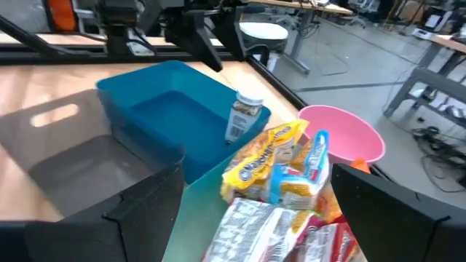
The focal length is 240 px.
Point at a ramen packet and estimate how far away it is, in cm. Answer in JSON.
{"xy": [267, 150], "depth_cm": 28.6}
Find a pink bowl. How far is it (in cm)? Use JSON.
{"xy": [357, 141], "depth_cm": 42.7}
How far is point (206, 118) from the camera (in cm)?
47.4
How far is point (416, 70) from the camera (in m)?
2.329
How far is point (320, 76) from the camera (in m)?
2.867
